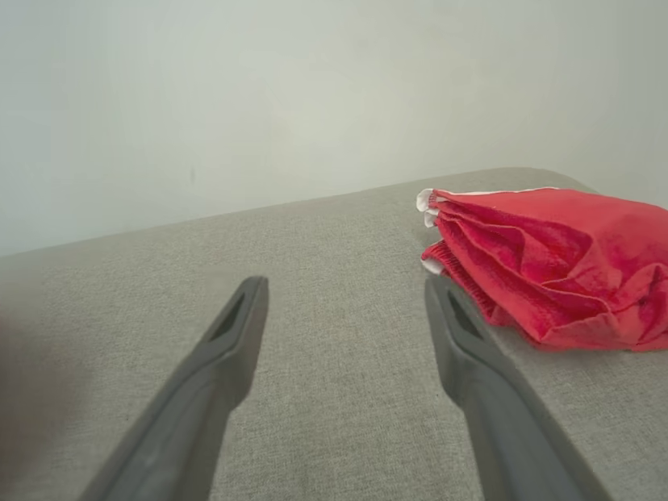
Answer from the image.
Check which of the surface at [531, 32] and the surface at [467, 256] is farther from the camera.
The surface at [531, 32] is farther.
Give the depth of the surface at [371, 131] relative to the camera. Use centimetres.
About 53.3 cm from the camera.
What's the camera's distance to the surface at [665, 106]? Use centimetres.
Close to 54.8 cm.
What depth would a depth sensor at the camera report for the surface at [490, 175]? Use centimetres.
It's 43.6 cm away.
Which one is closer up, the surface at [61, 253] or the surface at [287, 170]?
That would be the surface at [61, 253].
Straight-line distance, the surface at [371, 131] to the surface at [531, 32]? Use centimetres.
~24.0 cm
